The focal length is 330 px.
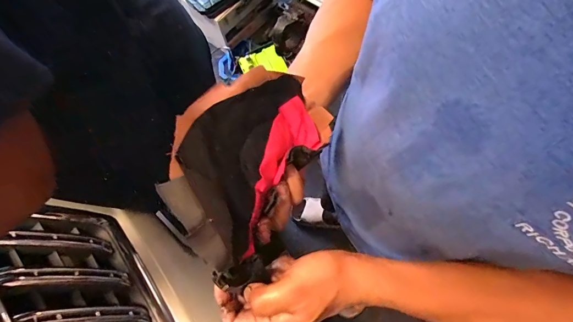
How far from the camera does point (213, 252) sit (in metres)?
0.245

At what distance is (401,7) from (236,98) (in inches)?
5.36

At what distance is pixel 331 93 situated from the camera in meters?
0.362

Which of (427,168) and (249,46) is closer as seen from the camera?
(427,168)

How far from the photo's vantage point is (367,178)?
318mm

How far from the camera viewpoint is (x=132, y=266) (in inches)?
20.09

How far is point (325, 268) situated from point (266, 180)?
0.290 feet

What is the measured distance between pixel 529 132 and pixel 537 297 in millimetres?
174

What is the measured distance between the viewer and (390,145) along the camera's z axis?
276 millimetres

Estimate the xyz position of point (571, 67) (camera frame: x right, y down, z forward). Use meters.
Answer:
(0.127, -0.041, 0.147)

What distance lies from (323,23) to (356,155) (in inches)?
6.42

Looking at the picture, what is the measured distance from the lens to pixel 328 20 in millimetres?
376

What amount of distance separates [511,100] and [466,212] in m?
0.091

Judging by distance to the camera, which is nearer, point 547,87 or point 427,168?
point 547,87

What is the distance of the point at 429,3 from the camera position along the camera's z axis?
0.645 ft

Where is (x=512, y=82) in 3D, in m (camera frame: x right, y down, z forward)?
(0.116, -0.040, 0.169)

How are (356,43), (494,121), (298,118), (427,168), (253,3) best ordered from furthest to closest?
(253,3), (356,43), (298,118), (427,168), (494,121)

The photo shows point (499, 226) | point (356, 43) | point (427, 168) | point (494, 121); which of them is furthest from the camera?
point (356, 43)

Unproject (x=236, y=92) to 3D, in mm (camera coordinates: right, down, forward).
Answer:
(-40, -56, 269)

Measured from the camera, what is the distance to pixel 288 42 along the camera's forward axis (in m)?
1.111

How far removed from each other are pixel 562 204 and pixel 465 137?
0.060 meters

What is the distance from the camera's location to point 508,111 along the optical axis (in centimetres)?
17.6
